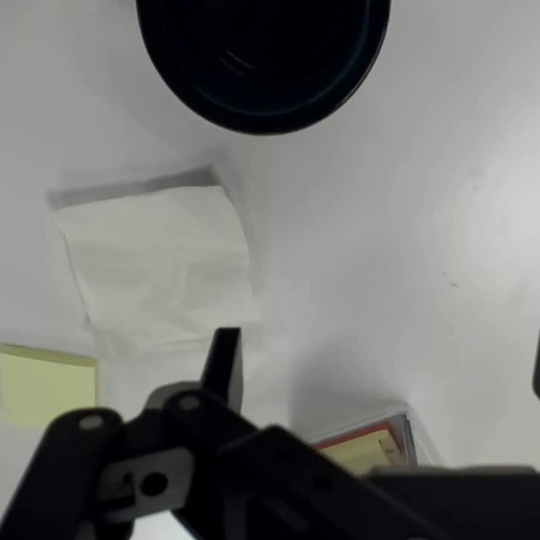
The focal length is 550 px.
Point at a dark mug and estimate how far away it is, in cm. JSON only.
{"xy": [264, 124], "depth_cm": 24.6}
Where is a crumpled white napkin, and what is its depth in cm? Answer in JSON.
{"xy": [159, 259], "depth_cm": 38.9}
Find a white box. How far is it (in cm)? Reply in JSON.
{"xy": [407, 442], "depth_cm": 43.0}
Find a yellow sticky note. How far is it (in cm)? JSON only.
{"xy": [46, 387], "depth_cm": 45.5}
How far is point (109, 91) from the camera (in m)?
0.333
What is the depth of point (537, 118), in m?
0.334
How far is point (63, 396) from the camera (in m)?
0.460
